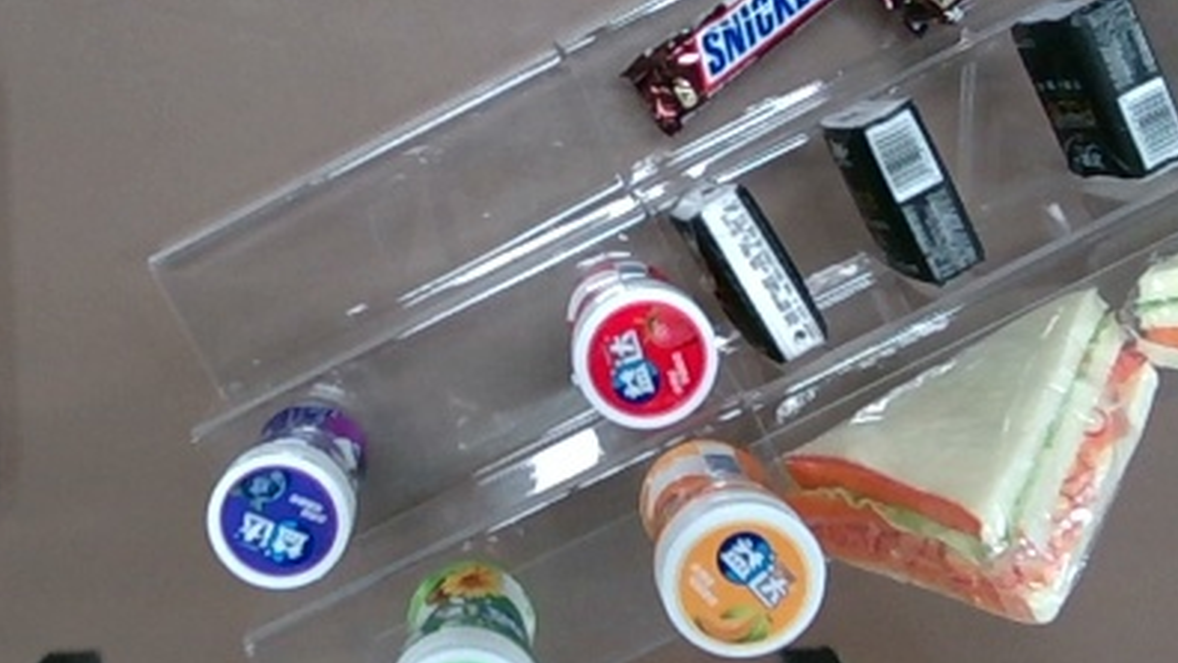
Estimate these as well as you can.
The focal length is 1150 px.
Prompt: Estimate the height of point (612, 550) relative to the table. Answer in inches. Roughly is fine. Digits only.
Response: 6

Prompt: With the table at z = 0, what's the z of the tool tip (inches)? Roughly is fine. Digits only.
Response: 18

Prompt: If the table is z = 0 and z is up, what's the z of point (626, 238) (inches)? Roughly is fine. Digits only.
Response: 1

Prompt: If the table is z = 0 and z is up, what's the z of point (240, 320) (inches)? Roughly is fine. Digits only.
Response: 0

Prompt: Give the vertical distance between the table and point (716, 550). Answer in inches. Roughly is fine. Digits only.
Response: 9

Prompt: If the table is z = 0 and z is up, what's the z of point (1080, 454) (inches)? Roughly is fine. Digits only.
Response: 8

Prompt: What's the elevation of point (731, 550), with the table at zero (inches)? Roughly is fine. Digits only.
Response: 9

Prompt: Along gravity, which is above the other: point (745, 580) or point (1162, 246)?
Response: point (745, 580)

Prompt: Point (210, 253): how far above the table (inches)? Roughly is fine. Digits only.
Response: 0

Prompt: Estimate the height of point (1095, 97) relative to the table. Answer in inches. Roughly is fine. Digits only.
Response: 5

